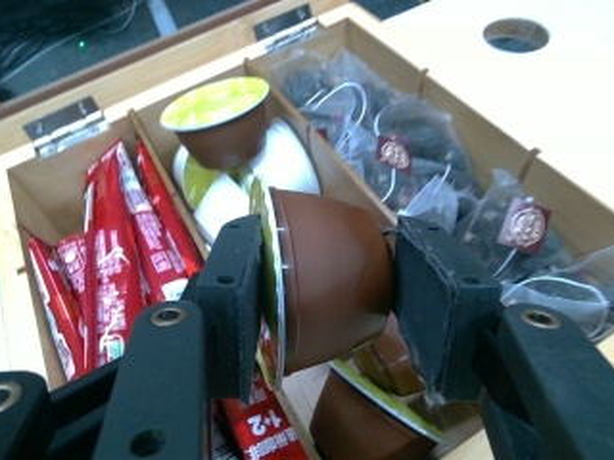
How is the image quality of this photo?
The photo is fairly low in resolution and a little soft, but the main objects are easy to make out.
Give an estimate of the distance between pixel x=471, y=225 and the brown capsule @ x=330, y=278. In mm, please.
Straight line: 120 millimeters.
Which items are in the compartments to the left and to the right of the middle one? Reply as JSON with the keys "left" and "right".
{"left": "red stick packets", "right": "clear bags with strings and dark red tags"}
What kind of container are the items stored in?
A wooden box with compartments
